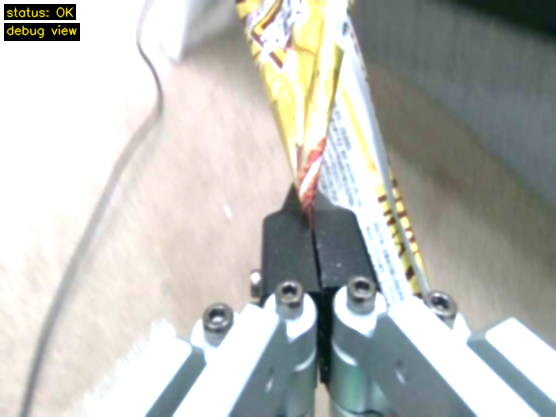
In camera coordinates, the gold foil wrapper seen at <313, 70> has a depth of 13 centimeters.
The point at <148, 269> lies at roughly 51 centimeters from the camera.
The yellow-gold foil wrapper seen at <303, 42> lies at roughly 14 centimeters from the camera.
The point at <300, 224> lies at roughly 13 centimeters from the camera.
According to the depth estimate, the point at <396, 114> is 60 centimeters from the camera.
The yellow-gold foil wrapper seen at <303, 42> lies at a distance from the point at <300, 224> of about 5 centimeters.
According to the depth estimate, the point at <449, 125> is 57 centimeters from the camera.
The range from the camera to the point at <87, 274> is 52 centimeters.
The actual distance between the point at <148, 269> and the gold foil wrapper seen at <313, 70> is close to 44 centimeters.
